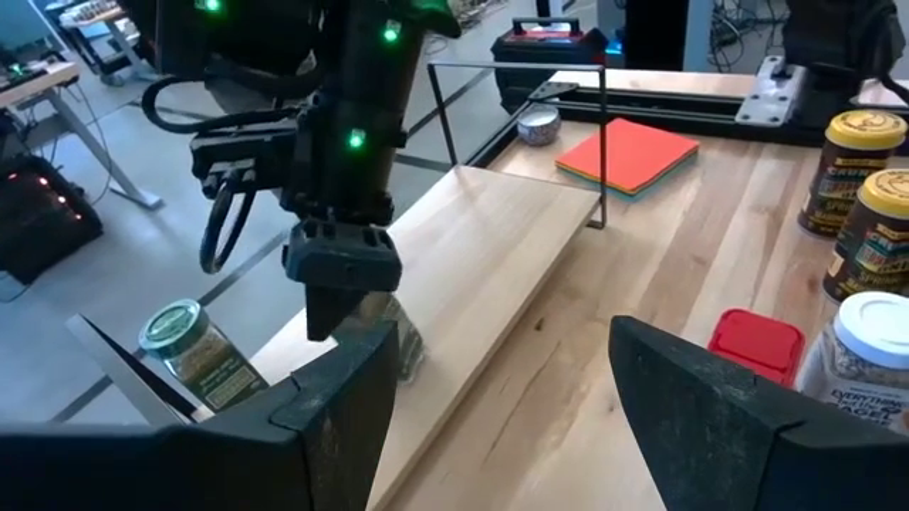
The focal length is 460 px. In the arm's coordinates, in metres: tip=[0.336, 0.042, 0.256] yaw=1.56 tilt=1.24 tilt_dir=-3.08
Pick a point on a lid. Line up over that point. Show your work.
Lid: pixel (872, 317)
Where the gripper would land: below the image
Error right in the image ≈ 0.197 m
Error up in the image ≈ 0.103 m
Image right, in the arm's axes = (cos(yaw), sin(yaw)) = (cos(1.56), sin(1.56)) = (0.011, 1.000)
Image up, in the arm's axes = (-sin(yaw), cos(yaw)) = (-1.000, 0.011)
Move = error right × image right + error up × image up = 0.197 × (0.011, 1.000) + 0.103 × (-1.000, 0.011) = (-0.101, 0.198) m
Target = tip + move = (0.336, 0.042) + (-0.101, 0.198) = (0.235, 0.240) m
Length of the move = √((-0.101)² + 0.198²) = 0.222 m
Lined up before the move (within 0.02 m)? 0.222 ≥ 0.02, so no
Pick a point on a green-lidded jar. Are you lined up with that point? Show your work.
Green-lidded jar: pixel (181, 338)
Where the gripper would land: below the image
Error right in the image ≈ -0.225 m
Error up in the image ≈ 0.132 m
Image right, in the arm's axes = (cos(yaw), sin(yaw)) = (cos(1.56), sin(1.56)) = (0.011, 1.000)
Image up, in the arm's axes = (-sin(yaw), cos(yaw)) = (-1.000, 0.011)
Move = error right × image right + error up × image up = -0.225 × (0.011, 1.000) + 0.132 × (-1.000, 0.011) = (-0.134, -0.224) m
Target = tip + move = (0.336, 0.042) + (-0.134, -0.224) = (0.202, -0.182) m
Length of the move = √((-0.134)² + (-0.224)²) = 0.261 m
Lined up (within 0.02 m)? 0.261 ≥ 0.02, so no
